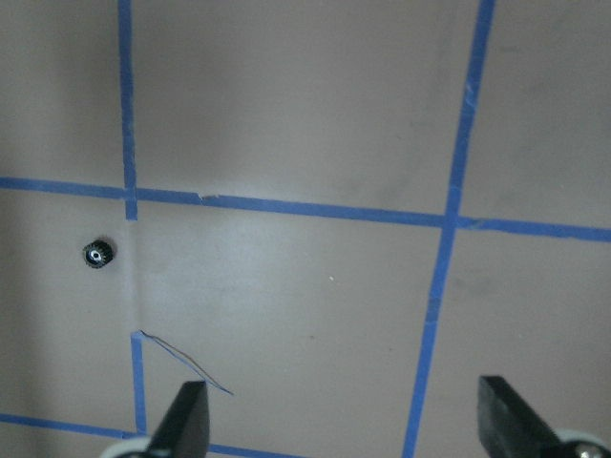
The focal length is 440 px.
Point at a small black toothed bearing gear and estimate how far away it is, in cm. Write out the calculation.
Pixel: (98, 252)
Opposite edges: (85, 260), (110, 247)
Apparent size = sqrt((110 - 85)^2 + (260 - 247)^2) = 28 px
Real size: about 2.3 cm
Depth = focal length * real size / apparent size = 440 * 2.3 / 28 = 36.1 cm
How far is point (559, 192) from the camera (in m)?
0.31
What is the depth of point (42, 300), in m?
0.39
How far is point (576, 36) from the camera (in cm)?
28.2
